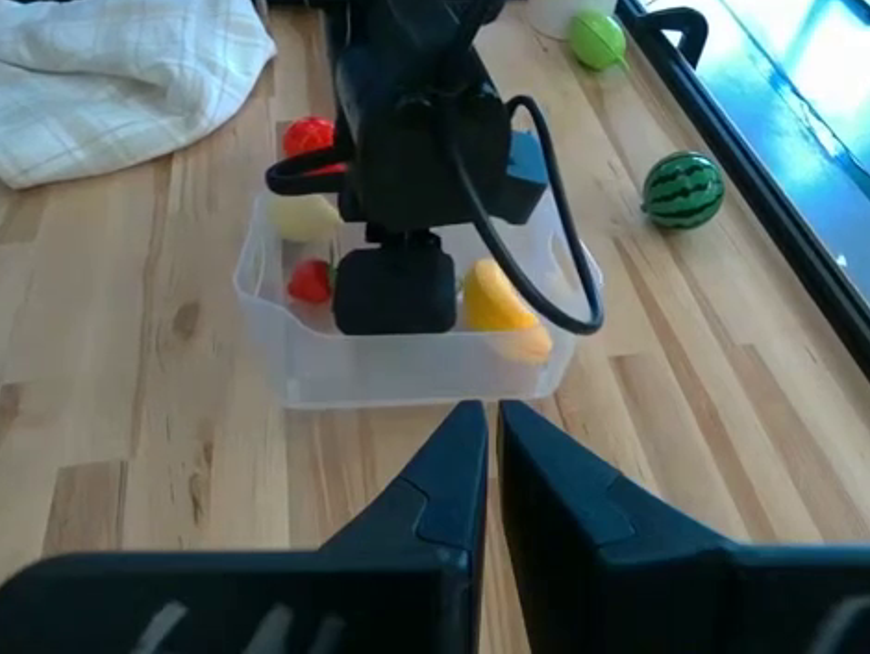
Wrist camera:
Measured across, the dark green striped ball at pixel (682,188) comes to 2.3 in.
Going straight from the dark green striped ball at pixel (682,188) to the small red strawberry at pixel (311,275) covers 11.7 in.
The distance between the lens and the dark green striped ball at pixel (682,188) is 18.8 in.
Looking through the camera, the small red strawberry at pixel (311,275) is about 16.9 in away.
